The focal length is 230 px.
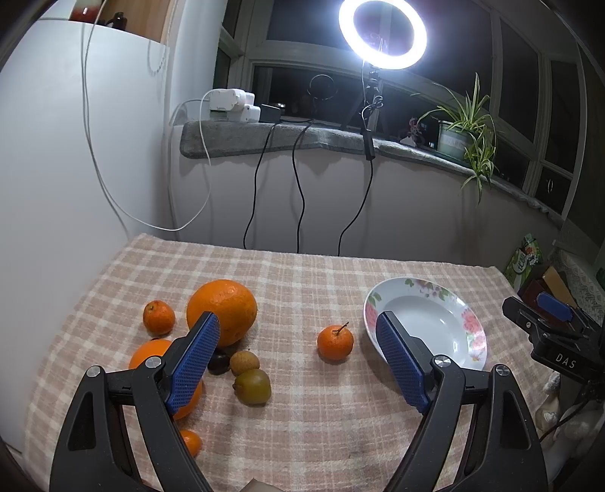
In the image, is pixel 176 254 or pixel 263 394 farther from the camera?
pixel 176 254

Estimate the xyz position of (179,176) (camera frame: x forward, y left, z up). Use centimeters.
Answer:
(48.4, 28.4, 17.9)

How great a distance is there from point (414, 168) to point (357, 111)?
0.203m

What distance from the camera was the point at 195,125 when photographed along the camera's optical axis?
416 mm

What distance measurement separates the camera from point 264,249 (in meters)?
0.600

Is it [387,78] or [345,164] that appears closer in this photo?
[345,164]

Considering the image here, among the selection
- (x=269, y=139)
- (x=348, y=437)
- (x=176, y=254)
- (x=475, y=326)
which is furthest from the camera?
(x=269, y=139)

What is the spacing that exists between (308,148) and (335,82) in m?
0.890

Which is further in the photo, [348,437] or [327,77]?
[327,77]

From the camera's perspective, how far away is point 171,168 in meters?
0.471

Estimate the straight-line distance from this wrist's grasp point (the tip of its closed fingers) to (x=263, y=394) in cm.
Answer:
9.8

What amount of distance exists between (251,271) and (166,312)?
144 mm

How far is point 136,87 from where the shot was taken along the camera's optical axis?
262 mm

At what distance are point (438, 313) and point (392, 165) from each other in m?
0.354

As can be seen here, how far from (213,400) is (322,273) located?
239mm

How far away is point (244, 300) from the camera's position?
21.3cm

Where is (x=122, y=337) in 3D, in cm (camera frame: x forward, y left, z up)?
(19.9, 20.3, -9.9)

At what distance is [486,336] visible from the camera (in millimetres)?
256

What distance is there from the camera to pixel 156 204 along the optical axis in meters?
0.456

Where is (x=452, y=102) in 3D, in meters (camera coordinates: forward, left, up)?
(0.949, -0.927, 0.895)

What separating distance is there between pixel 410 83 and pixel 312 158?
1033 millimetres

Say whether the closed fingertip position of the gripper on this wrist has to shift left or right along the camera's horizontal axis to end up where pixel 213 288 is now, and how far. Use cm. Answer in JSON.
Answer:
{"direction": "left", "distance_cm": 7.9}

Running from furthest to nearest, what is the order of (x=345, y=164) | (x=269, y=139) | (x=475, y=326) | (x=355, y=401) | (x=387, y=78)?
1. (x=387, y=78)
2. (x=345, y=164)
3. (x=269, y=139)
4. (x=475, y=326)
5. (x=355, y=401)

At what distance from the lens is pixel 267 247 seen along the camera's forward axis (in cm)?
59.7

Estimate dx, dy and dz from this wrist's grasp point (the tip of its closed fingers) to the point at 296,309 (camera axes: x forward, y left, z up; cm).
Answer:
(15.5, 0.2, -3.7)

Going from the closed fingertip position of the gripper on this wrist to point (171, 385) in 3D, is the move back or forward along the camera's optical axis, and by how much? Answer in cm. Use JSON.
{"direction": "back", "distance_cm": 6.9}

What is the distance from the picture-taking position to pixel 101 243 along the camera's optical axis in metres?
0.276
